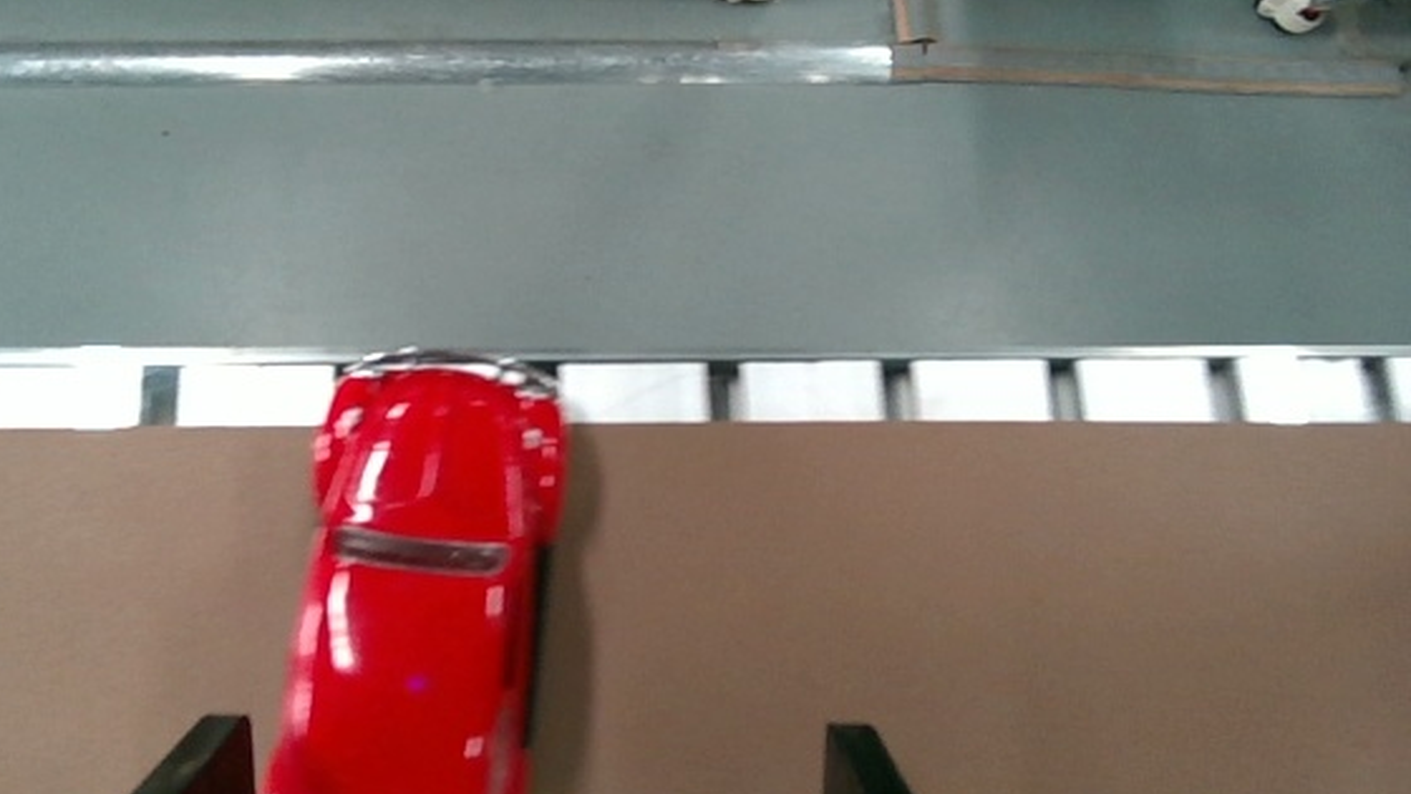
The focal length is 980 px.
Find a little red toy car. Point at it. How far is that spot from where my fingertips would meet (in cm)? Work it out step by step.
Where the fingertips would meet: pixel (547, 746), depth ≈ 16.4 cm
Little red toy car: pixel (394, 790), depth ≈ 15.7 cm
Ahead = object depth - fingertip depth = 15.7 - 16.4 = -0.7 cm
Right of the fingertips ≈ -2.4 cm
Down from the fingertips ≈ 0.5 cm
Distance = √(ahead² + right² + down²) = √((-0.7)² + (-2.4)² + 0.5²) = 2.5 cm
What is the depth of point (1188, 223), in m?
1.077
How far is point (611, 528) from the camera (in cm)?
20.2
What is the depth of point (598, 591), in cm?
19.9
